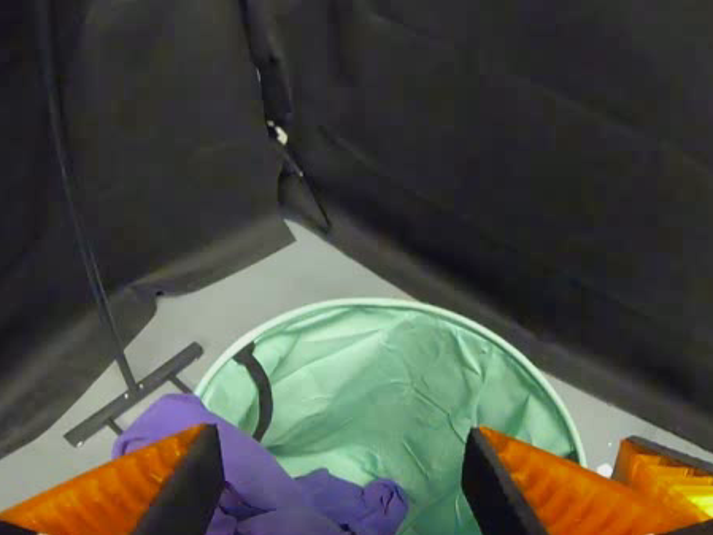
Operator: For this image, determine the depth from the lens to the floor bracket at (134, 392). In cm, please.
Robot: 83.2
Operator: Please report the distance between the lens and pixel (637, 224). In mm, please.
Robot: 736
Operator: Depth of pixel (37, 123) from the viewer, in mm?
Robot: 578
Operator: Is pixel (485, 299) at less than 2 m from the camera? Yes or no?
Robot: yes
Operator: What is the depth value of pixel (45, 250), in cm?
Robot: 69.9
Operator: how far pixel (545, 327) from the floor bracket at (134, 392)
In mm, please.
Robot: 814
